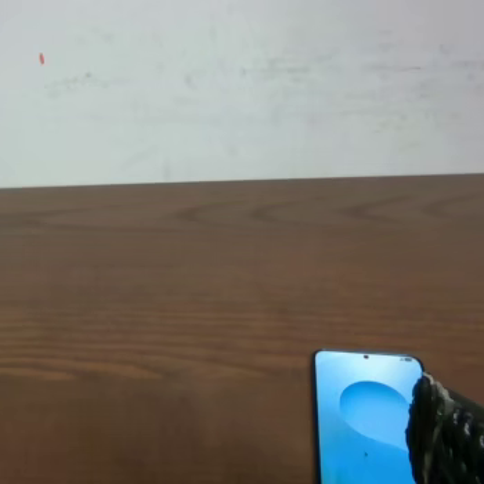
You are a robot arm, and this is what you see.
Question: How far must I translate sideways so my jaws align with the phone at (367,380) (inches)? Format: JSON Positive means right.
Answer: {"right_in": 4.4}

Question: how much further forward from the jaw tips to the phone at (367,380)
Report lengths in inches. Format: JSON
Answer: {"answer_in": 6.4}

